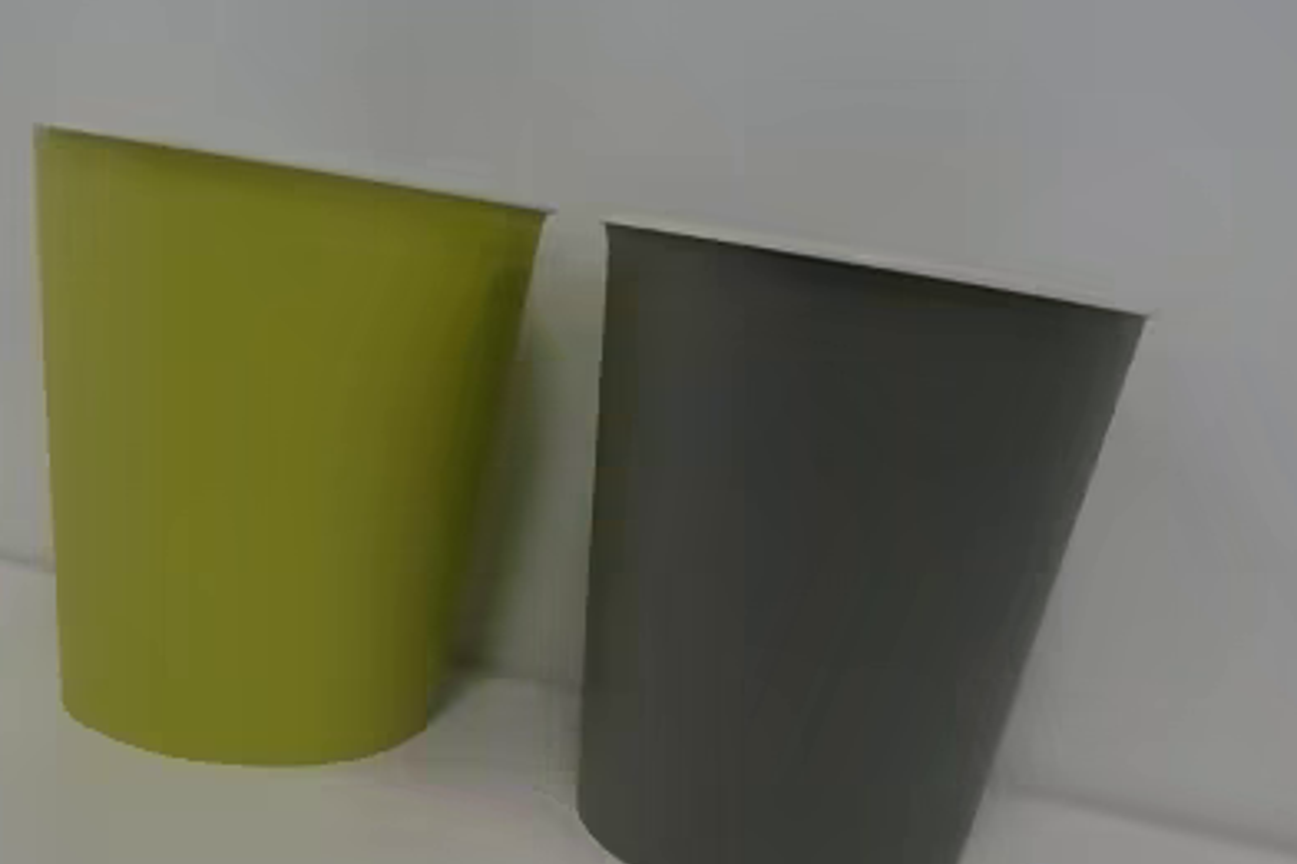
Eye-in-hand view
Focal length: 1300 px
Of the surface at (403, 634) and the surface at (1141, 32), the surface at (1141, 32) is higher.
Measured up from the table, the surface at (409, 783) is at 0.0 cm.
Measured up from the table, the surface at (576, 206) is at 23.3 cm.
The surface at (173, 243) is 19.6 cm above the table.
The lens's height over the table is 22.5 cm.
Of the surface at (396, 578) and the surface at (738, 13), the surface at (738, 13) is higher.
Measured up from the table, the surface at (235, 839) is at 0.0 cm.
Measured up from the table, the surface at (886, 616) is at 11.9 cm.
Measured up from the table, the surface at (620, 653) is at 7.9 cm.
